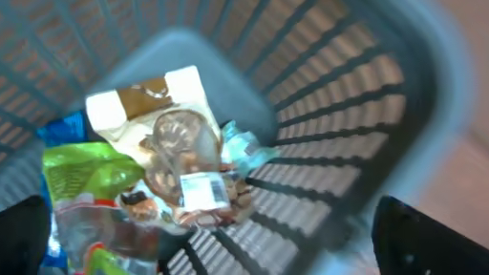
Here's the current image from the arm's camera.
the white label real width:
0.048 m
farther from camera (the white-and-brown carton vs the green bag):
The white-and-brown carton
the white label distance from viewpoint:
0.329 m
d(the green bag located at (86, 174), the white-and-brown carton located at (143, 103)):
0.114 m
